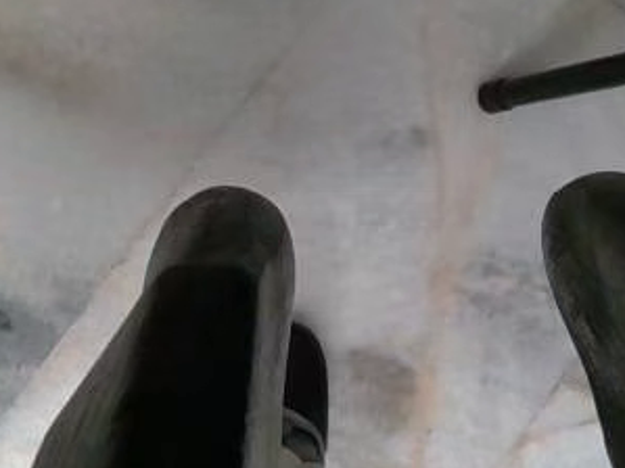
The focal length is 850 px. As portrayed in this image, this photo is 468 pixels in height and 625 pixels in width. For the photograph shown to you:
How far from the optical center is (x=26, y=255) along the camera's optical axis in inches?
25.31

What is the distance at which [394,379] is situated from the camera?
64.9 centimetres

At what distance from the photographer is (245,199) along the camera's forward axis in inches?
3.93

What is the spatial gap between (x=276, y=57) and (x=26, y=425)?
338 millimetres

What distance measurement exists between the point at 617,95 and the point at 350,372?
0.298 m

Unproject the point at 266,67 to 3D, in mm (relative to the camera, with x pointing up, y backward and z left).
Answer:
(129, -644, 35)

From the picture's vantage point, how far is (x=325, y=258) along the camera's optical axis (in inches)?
25.50

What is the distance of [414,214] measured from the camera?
648 mm

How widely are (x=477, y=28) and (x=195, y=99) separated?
22.5 centimetres

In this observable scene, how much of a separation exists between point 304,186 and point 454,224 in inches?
4.68

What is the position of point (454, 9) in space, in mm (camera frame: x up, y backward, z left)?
(175, -646, -111)

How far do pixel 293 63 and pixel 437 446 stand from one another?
0.312 m

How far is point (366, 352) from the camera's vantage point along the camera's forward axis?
2.130 feet

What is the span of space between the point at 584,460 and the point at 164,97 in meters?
0.424

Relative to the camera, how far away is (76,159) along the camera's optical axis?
0.643 meters

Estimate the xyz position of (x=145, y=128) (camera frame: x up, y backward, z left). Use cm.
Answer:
(8.2, -64.3, 12.8)

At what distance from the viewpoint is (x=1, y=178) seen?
0.642 meters

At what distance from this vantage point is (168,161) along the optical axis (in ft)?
2.113
